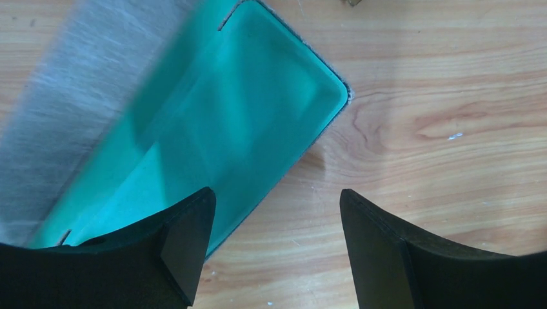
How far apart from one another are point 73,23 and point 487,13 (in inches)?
8.06

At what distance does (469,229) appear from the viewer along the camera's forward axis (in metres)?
0.208

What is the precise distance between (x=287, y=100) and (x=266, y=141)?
2.5 centimetres

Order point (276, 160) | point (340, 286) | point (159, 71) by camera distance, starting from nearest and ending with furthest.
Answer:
point (159, 71)
point (276, 160)
point (340, 286)

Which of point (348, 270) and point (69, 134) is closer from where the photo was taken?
point (69, 134)

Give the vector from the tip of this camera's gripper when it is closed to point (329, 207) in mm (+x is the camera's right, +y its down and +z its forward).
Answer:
(34, 14, 29)

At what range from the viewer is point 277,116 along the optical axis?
0.147m

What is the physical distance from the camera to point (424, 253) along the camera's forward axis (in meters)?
0.065

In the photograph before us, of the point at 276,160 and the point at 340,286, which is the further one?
the point at 340,286

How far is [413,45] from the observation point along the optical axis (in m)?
0.148

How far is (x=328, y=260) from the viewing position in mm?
195

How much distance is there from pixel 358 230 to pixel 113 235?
3.50 inches

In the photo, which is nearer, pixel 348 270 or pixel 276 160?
pixel 276 160

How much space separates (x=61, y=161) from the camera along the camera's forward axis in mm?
140

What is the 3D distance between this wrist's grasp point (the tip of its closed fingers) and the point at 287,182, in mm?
18

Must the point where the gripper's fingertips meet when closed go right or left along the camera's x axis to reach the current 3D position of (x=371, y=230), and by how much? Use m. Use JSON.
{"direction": "right", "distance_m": 0.034}

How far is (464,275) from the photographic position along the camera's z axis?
0.050 meters

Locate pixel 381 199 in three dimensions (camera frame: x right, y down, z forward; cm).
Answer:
(6.8, 2.8, 18.3)

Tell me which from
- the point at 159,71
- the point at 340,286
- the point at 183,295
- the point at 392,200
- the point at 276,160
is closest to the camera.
the point at 183,295

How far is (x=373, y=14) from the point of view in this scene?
139mm

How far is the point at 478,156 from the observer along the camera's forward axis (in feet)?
0.603

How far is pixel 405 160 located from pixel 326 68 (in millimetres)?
81

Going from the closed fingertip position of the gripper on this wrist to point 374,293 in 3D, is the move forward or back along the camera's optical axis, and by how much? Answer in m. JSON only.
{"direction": "back", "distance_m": 0.053}

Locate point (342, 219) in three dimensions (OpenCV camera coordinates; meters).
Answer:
(0.033, 0.032, 0.144)

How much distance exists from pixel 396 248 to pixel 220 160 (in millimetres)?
102

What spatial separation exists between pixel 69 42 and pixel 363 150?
0.515 feet

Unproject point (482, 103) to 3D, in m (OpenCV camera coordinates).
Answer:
(0.125, -0.033, 0.169)
